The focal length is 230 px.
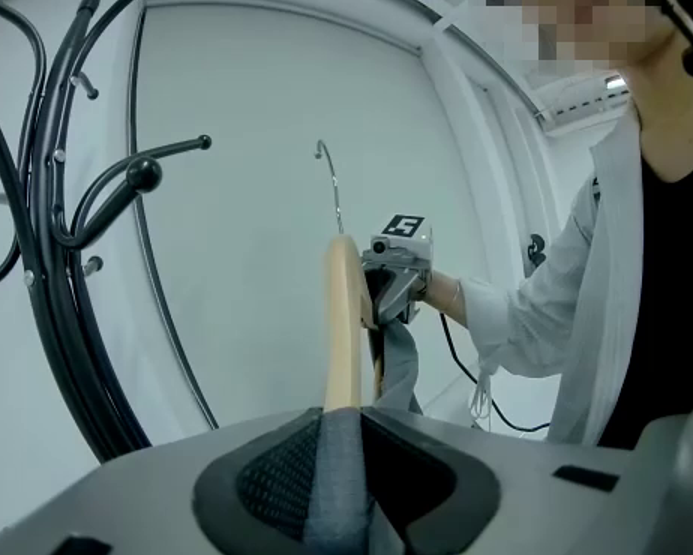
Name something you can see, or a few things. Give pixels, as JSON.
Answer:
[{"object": "rack", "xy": [68, 263]}, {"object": "hanger", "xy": [344, 320]}]

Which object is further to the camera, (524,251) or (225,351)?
(524,251)

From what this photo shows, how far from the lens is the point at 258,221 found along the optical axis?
61.9 centimetres

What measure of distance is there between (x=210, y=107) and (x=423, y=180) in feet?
2.96

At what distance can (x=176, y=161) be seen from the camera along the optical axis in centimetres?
50.4

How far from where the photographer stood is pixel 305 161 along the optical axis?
708mm

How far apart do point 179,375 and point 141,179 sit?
22.68 inches

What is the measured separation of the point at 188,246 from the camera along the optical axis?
51.5 cm

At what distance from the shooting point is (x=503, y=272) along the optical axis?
4.098 ft

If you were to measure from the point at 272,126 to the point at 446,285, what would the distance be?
2.346ft

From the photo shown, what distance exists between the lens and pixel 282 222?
2.152ft

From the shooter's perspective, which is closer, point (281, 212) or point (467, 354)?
point (281, 212)

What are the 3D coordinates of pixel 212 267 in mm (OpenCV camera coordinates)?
(-352, -31, 543)

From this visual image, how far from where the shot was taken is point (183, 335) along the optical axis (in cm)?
48.9

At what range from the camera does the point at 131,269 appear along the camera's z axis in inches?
16.70

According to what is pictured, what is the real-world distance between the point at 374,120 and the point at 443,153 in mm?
477

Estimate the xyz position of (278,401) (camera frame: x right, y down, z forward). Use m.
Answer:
(-0.206, 0.372, 0.604)

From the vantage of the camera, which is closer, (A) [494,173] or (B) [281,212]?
(B) [281,212]
